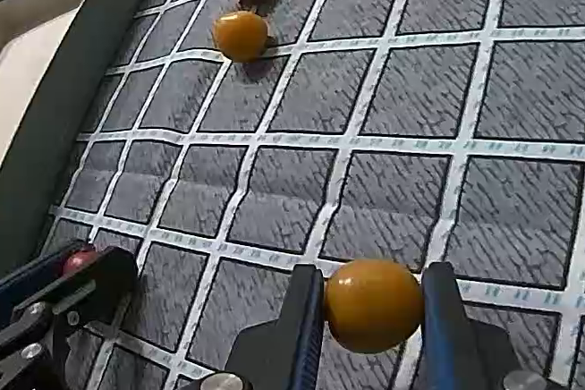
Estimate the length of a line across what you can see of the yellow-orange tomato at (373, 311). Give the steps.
True size: about 2.1 cm
Edges: (373, 258), (373, 353)
Size in the image = 353 - 258 = 95 px
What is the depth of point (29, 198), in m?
0.24
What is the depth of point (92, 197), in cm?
23.3
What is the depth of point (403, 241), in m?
0.15
